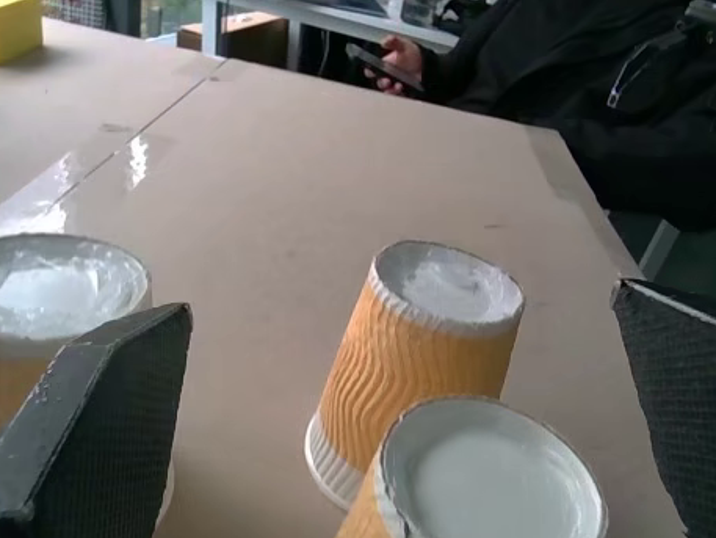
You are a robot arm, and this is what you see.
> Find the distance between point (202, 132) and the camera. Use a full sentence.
Point (202, 132) sits 50.1 cm from the camera.
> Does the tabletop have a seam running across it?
Yes, a dark seam line runs across the tabletop at the left.
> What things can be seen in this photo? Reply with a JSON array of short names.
["upside-down paper cups", "table", "black gripper fingers", "person in dark clothes", "phone", "clear tape", "yellow object"]
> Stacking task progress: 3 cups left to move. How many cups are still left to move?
3 cups
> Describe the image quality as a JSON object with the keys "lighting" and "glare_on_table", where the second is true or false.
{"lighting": "daylight", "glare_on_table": true}
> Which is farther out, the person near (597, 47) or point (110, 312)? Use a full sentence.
Out of the person near (597, 47) and point (110, 312), the one further from the camera is the person near (597, 47).
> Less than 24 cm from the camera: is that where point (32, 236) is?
yes
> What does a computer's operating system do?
It manages the computer's hardware and lets other programs run on it.
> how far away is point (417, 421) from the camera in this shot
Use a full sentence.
Relative to the camera, point (417, 421) sits at a depth of 15.1 cm.
